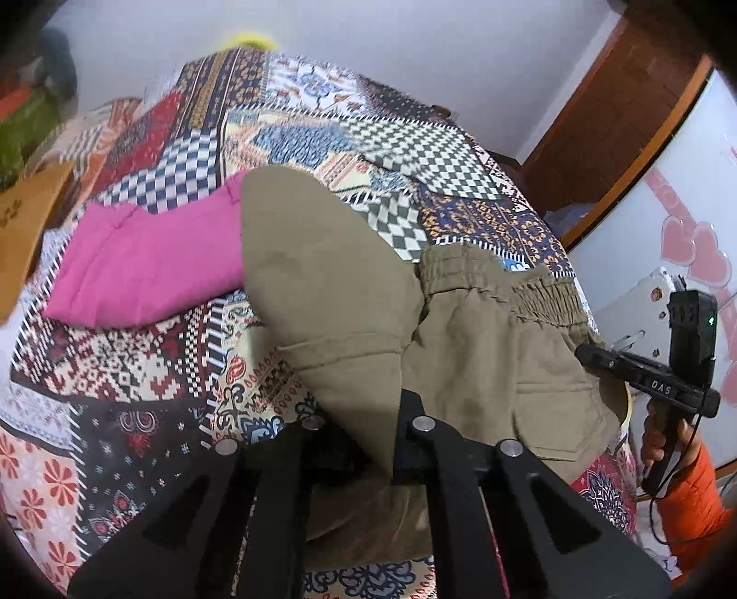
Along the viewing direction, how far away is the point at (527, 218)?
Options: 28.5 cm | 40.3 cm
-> 40.3 cm
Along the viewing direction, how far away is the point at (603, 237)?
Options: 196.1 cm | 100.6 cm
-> 100.6 cm
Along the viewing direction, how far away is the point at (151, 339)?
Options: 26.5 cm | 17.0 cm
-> 17.0 cm
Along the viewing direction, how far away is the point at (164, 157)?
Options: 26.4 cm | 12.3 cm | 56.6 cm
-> 26.4 cm
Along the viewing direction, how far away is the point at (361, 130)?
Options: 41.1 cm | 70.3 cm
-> 41.1 cm
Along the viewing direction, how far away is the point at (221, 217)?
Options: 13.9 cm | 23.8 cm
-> 23.8 cm
